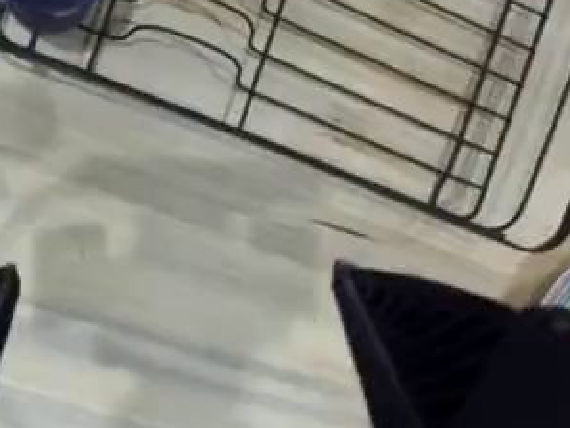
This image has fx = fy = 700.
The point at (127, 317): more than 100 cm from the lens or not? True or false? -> false
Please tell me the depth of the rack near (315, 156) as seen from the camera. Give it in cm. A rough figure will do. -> 52
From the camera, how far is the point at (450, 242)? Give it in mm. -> 563
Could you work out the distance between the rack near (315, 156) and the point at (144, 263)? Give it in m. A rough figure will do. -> 0.15
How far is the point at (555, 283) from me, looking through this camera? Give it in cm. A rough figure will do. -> 57
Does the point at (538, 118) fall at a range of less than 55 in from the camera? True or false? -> true
